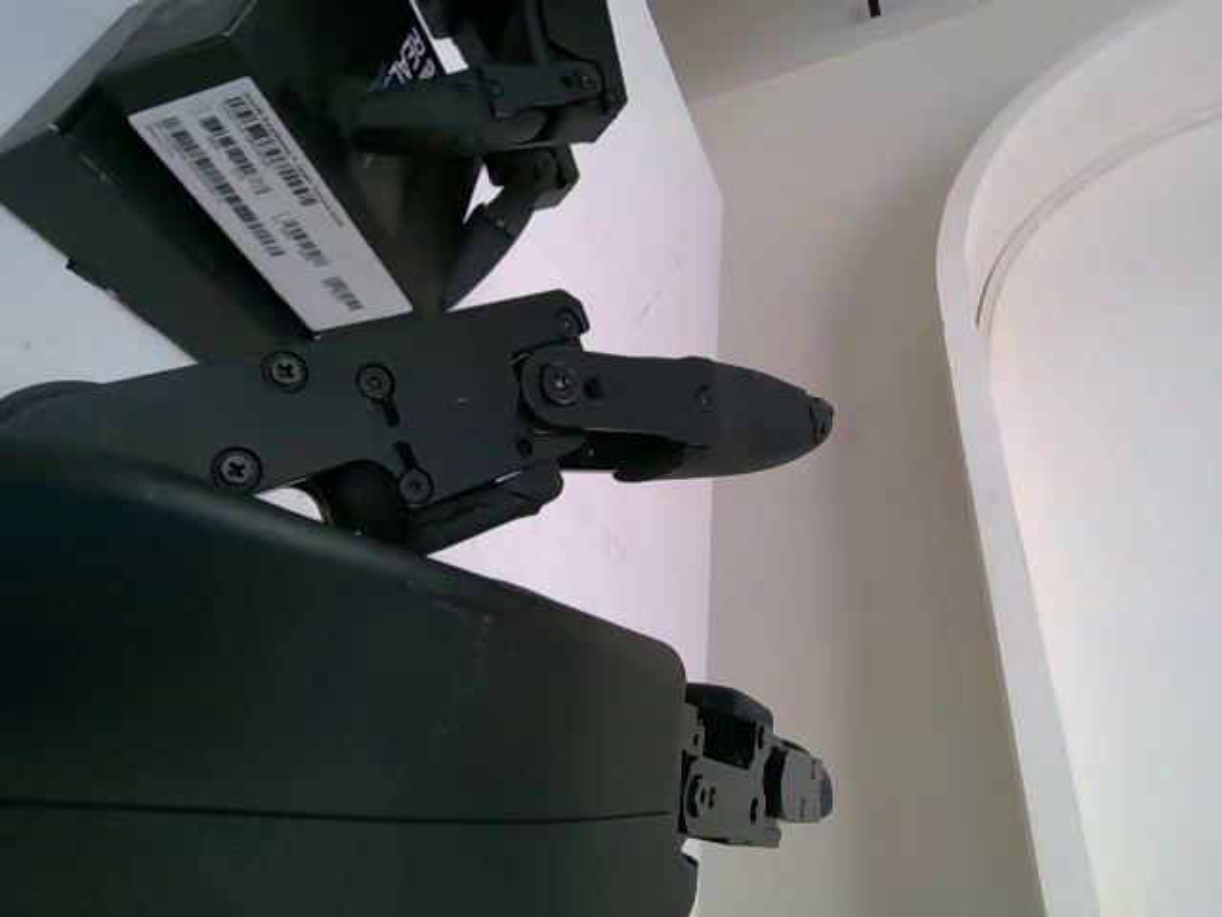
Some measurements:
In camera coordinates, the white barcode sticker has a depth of 21.2 centimeters.
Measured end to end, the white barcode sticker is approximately 8.3 centimeters.
